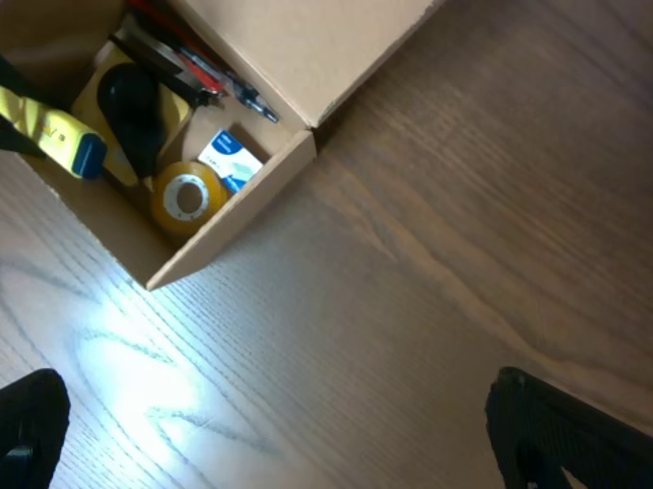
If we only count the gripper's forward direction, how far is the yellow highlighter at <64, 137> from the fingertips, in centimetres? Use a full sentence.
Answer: Looking down the gripper's axis, the fingertips are behind the yellow highlighter at <64, 137> by 15.9 centimetres.
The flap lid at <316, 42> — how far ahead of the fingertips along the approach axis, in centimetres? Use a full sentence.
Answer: In the pointing direction, the distance still to close between the jaws and the flap lid at <316, 42> is 18.5 centimetres.
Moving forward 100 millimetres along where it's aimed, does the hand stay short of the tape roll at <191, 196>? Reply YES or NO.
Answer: YES
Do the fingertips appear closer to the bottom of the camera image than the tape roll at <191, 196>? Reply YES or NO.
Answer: YES.
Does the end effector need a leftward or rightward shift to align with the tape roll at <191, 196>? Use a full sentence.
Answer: The tape roll at <191, 196> lies to the gripper's left.
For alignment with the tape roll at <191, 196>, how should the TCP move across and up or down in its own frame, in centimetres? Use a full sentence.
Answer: The sideways and vertical offset from the gripper's axis to the tape roll at <191, 196> is 6.2 centimetres left and 3.6 centimetres down.
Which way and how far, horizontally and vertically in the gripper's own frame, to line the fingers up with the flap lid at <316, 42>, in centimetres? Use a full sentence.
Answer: The alignment correction needed for the flap lid at <316, 42> in the gripper's frame is 2.3 centimetres right and 7.1 centimetres up.
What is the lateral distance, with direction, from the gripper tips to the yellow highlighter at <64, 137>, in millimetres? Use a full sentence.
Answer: Measured sideways from the fingers, the position of the yellow highlighter at <64, 137> is 109 millimetres left.
